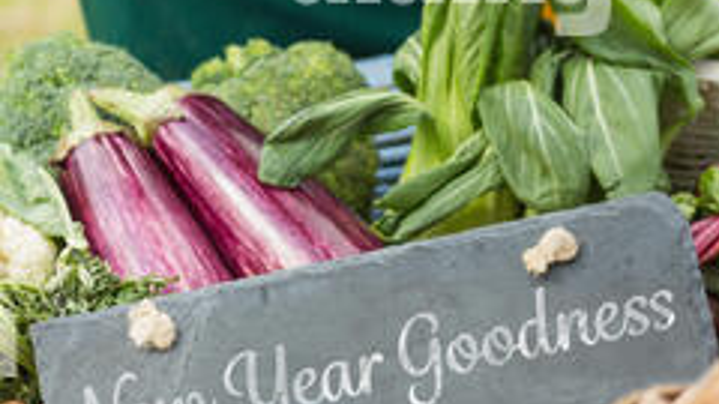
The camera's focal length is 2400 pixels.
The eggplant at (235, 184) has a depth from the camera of one hundred twenty-one centimetres.
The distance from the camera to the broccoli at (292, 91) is one hundred thirty-two centimetres.
